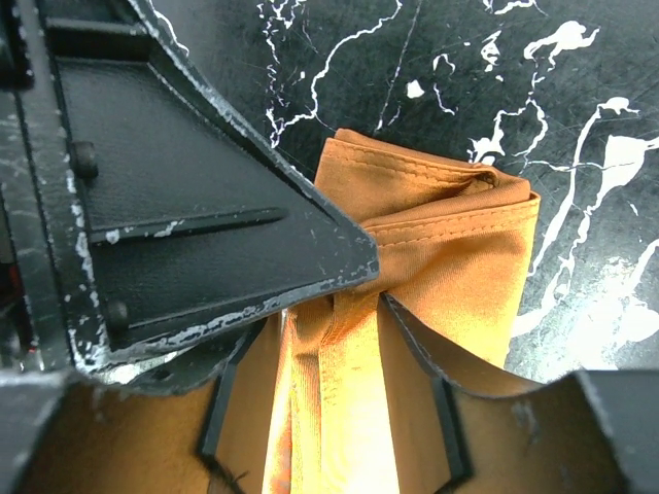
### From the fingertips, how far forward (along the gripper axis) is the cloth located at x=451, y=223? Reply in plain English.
The approach depth from the fingertips to the cloth located at x=451, y=223 is about 0.017 meters.

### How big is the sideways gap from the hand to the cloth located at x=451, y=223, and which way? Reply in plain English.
Taken left-right from the claw, the cloth located at x=451, y=223 is located 0.043 meters to the right.

